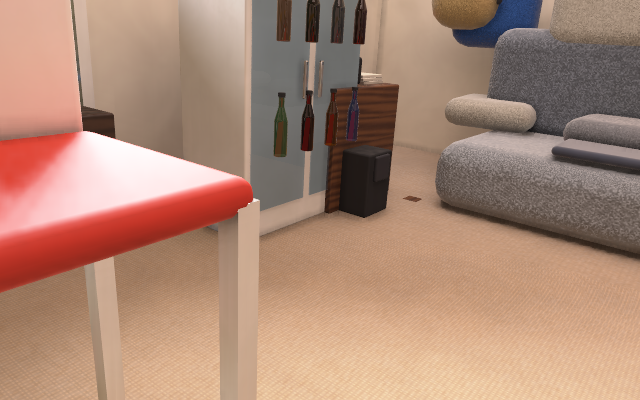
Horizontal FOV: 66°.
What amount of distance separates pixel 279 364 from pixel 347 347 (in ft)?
0.65

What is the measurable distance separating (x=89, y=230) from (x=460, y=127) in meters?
3.41

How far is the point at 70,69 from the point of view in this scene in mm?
763

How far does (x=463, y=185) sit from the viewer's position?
2.38 metres

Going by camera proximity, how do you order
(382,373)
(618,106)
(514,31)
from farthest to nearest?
(514,31) > (618,106) > (382,373)

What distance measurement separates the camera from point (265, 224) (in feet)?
6.66

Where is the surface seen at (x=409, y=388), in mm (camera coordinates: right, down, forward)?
(216, 456, 1197)

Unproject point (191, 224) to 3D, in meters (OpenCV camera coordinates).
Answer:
(-0.139, 0.026, 0.535)

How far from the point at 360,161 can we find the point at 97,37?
1261mm

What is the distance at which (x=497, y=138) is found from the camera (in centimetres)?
257.3

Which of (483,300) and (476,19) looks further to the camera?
(476,19)

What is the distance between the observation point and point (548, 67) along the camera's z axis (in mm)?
2673

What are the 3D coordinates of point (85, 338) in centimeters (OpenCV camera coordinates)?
(-62.3, 36.8, 131.6)

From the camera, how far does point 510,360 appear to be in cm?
132.5

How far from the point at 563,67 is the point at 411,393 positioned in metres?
2.15

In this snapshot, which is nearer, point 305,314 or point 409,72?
point 305,314

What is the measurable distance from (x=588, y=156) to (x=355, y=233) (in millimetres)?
1035

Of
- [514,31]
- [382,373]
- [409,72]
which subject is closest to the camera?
[382,373]

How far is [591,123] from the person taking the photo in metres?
2.32

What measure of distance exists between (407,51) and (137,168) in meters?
3.40

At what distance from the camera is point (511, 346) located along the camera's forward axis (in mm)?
1387

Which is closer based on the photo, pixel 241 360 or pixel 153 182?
pixel 153 182

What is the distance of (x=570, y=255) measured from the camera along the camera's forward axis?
2.02 m
